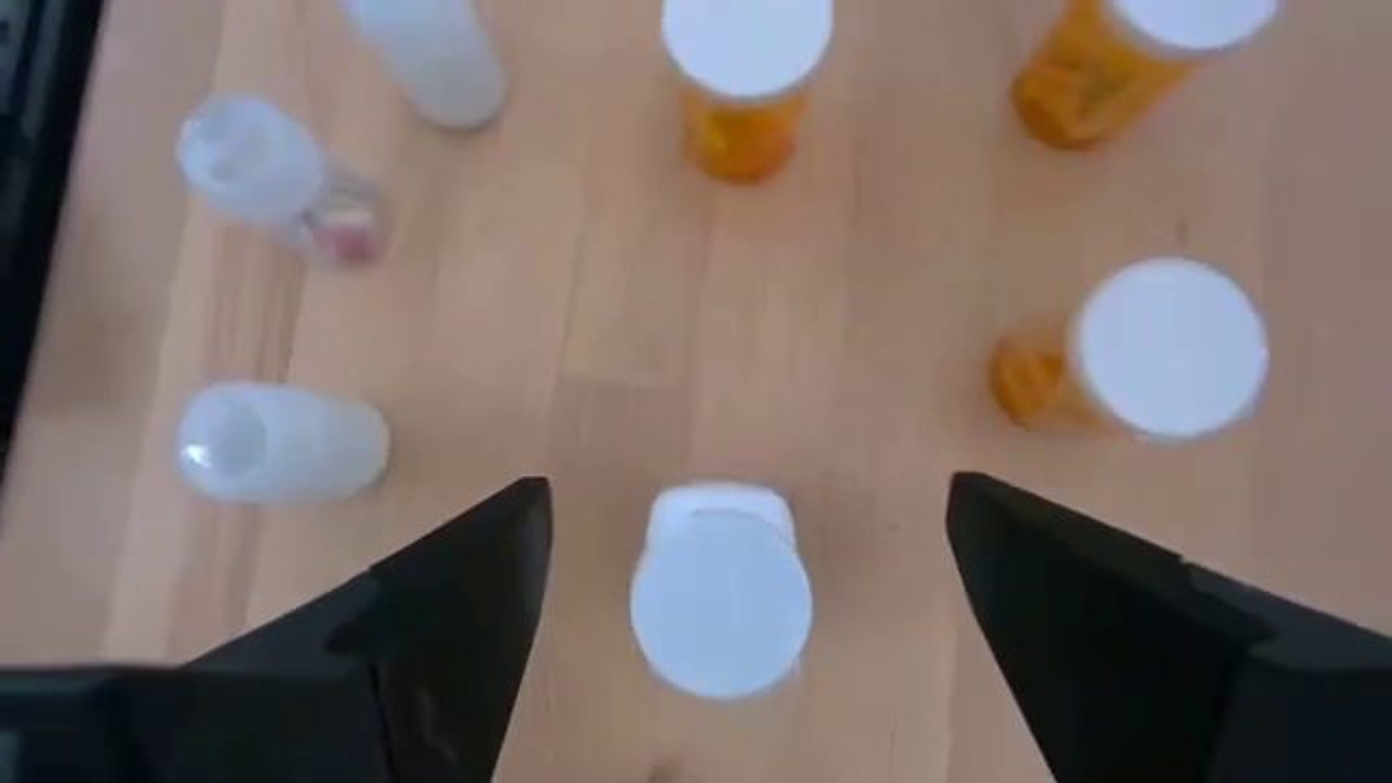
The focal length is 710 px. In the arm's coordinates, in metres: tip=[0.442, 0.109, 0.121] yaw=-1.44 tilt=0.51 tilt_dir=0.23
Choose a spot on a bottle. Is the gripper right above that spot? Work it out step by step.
Bottle: at (718, 592)
Spot straight below the gripper: (753, 507)
Offset right in the picture ≈ -0.007 m
Offset up in the picture ≈ -0.018 m
Picture right, in the arm's axes = (cos(yaw), sin(yaw)) = (cos(-1.44), sin(-1.44)) = (0.130, -0.991)
Picture up, in the arm's axes = (-sin(yaw), cos(yaw)) = (0.991, 0.130)
Move = offset right * picture right + offset up * picture up = -0.007 * (0.130, -0.991) + (-0.018) * (0.991, 0.130) = (-0.019, 0.005) m
New position = tip + move = (0.442, 0.109) + (-0.019, 0.005) = (0.423, 0.114) m
Length of the move = sqrt((-0.019)^2 + 0.005^2) = 0.01965 m
Lined up (within 0.02 m)? 0.01965 < 0.02, so yes
